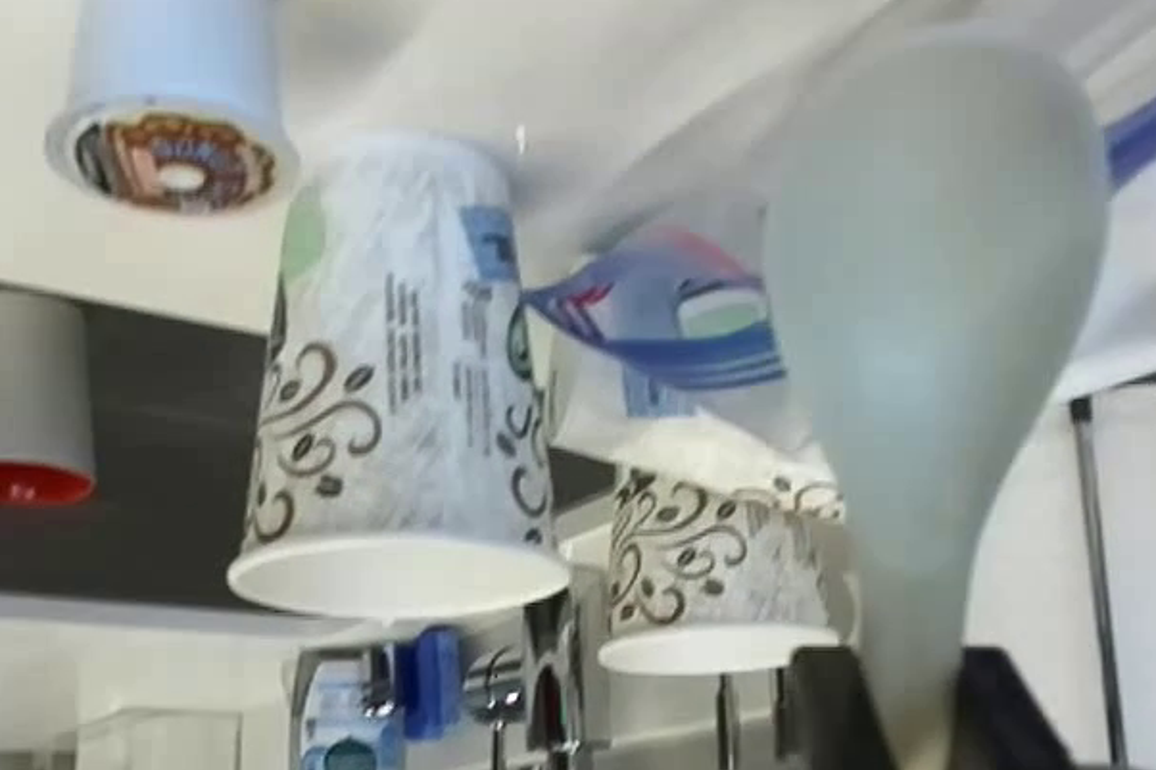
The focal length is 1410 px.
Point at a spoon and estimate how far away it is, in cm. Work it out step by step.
Position in the image: (934, 260)
Opposite edges: (862, 609), (974, 34)
Apparent span = √((974 - 862)² + (609 - 34)²) = 586 px
True span ≈ 6.1 cm
Depth = focal length · true span / apparent span = 1410 · 6.1 / 586 = 14.7 cm
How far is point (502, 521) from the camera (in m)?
0.347
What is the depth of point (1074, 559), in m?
0.458
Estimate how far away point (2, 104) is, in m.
0.348
